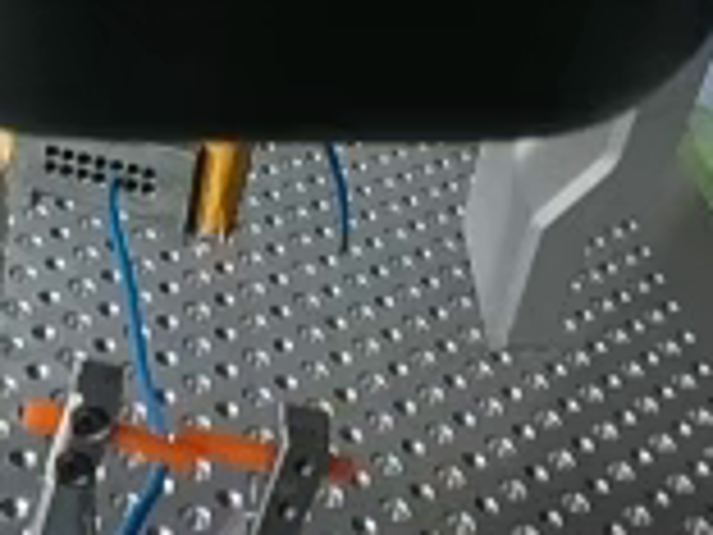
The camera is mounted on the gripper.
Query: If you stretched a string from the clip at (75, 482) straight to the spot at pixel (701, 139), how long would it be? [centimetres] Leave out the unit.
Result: 61.8
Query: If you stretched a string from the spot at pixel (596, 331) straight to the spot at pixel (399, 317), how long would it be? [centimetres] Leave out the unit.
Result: 8.0
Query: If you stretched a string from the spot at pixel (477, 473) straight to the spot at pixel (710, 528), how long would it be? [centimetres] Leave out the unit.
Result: 7.6
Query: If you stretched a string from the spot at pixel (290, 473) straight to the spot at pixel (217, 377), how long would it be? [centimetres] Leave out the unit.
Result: 28.1
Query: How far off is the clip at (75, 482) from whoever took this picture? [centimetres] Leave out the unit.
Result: 15.9
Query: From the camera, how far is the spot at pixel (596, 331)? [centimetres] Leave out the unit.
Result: 53.7
